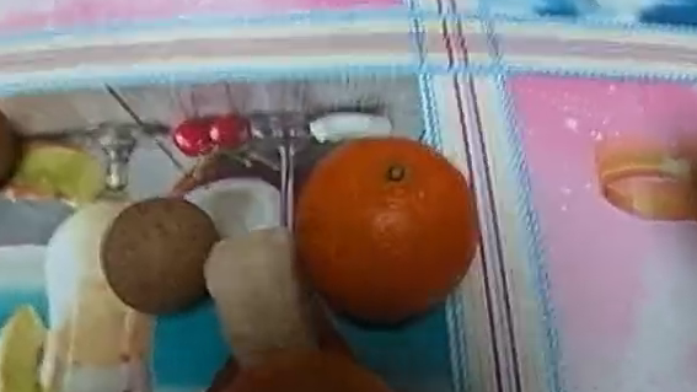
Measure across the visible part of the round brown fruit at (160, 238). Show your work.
Actual span ≈ 2.2 cm
Edges: (144, 315), (170, 197)
Span in the image = √((170 - 144)² + (315 - 197)²) = 121 px
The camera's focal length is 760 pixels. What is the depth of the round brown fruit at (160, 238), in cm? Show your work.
Depth = focal length × actual span / span in the image = 760 × 2.2 / 121 = 13.8 cm
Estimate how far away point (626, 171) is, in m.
0.17
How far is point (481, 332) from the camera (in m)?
0.15
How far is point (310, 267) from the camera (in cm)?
13.0
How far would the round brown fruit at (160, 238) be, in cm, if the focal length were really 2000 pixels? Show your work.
Depth = focal length × actual span / span in the image = 2000 × 2.2 / 121 = 36.4 cm
